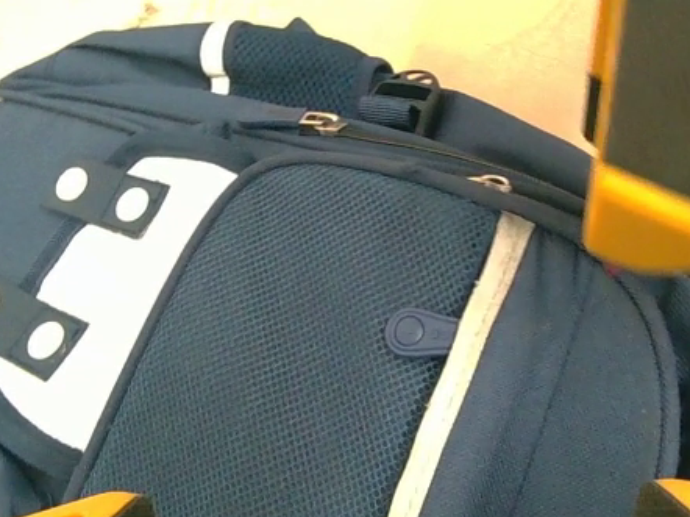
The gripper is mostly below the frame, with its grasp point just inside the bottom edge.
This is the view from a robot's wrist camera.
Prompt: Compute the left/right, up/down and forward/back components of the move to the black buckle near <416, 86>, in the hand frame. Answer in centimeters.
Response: Right by 1.0 cm, up by 3.9 cm and forward by 18.2 cm.

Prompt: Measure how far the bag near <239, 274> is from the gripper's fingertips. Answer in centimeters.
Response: About 12.3 cm.

